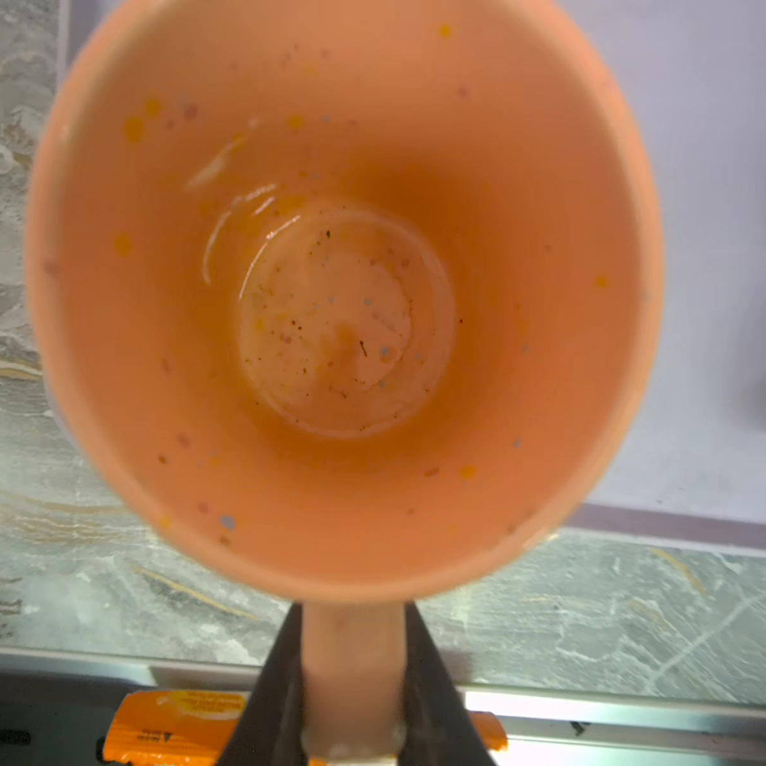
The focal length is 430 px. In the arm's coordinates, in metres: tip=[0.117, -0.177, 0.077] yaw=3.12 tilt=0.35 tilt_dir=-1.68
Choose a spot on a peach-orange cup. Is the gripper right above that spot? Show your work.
Peach-orange cup: at (345, 232)
Where the gripper would land: (351, 624)
Offset right in the image: about 0.000 m
Offset up in the image: about 0.087 m
Image right, in the arm's axes = (cos(yaw), sin(yaw)) = (cos(3.12), sin(3.12)) = (-1.000, 0.022)
Image up, in the arm's axes = (-sin(yaw), cos(yaw)) = (-0.022, -1.000)
Move = offset right * image right + offset up * image up = 0.000 * (-1.000, 0.022) + 0.087 * (-0.022, -1.000) = (-0.002, -0.087) m
Goal = tip + move = (0.117, -0.177) + (-0.002, -0.087) = (0.115, -0.264) m
Distance to move = sqrt((-0.002)^2 + (-0.087)^2) = 0.087 m
Lined up (within 0.02 m)? 0.087 >= 0.02, so no
